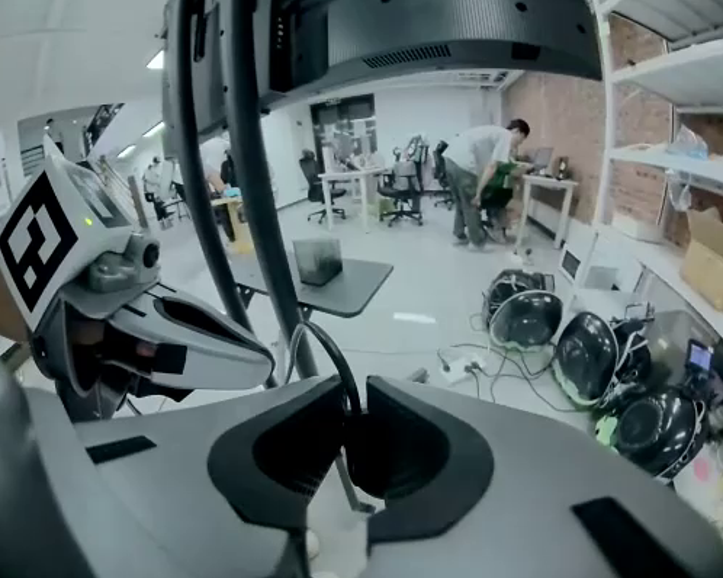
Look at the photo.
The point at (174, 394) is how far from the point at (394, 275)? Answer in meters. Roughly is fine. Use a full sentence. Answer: Going straight from the point at (394, 275) to the point at (174, 394) covers 1.7 meters.
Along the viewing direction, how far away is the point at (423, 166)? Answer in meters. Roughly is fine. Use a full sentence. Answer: In this image, the depth of the point at (423, 166) is roughly 2.6 meters.
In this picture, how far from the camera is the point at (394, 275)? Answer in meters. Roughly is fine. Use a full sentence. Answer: Along the camera's viewing axis, the point at (394, 275) is 1.8 meters out.
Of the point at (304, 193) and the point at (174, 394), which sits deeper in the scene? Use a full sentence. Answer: Measured from the camera, the farther of the point at (304, 193) and the point at (174, 394) is the point at (304, 193).
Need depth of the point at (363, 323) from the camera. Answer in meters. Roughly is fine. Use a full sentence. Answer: The point at (363, 323) appears at a camera distance of 1.3 meters.
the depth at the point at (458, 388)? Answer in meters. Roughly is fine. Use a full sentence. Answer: From where the picture was taken, the point at (458, 388) is about 0.9 meters away.
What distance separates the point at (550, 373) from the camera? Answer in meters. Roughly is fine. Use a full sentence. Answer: Relative to the camera, the point at (550, 373) sits at a depth of 0.9 meters.
